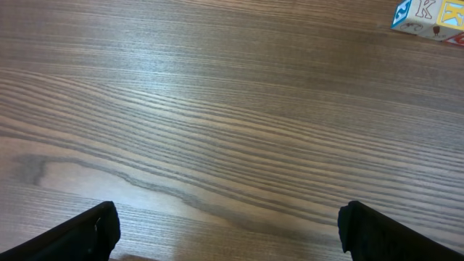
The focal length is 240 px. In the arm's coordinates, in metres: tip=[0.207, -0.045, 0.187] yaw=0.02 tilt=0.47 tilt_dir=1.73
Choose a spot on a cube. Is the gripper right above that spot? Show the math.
Cube: at (416, 14)
Spot straight below the gripper: (242, 159)
Gap right in the image ≈ 0.186 m
Gap up in the image ≈ 0.162 m
Image right, in the arm's axes = (cos(yaw), sin(yaw)) = (cos(0.02), sin(0.02)) = (1.000, 0.020)
Image up, in the arm's axes = (-sin(yaw), cos(yaw)) = (-0.020, 1.000)
Move = gap right × image right + gap up × image up = 0.186 × (1.000, 0.020) + 0.162 × (-0.020, 1.000) = (0.183, 0.166) m
New position = tip + move = (0.207, -0.045) + (0.183, 0.166) = (0.390, 0.121) m
Distance to move = √(0.183² + 0.166²) = 0.247 m
Lined up (within 0.02 m)? 0.247 ≥ 0.02, so no
